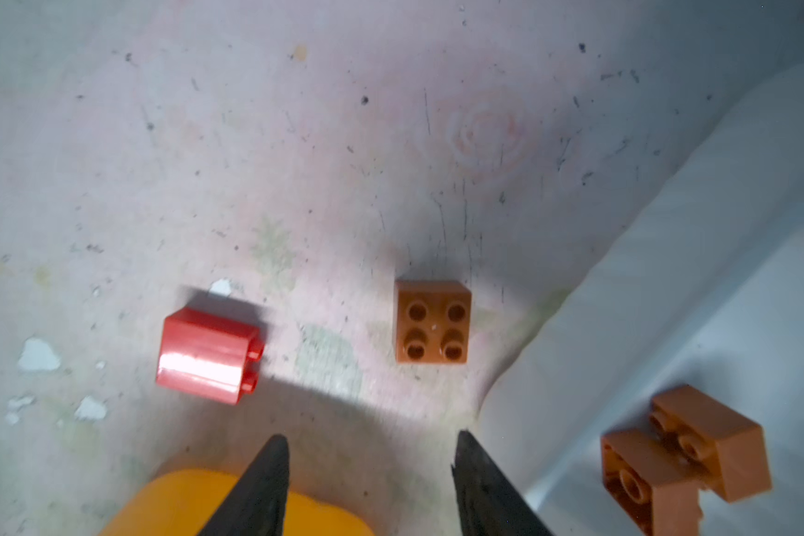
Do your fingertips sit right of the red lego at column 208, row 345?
yes
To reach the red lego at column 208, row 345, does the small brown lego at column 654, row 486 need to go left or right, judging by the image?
left
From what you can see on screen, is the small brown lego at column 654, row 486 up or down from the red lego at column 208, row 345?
down
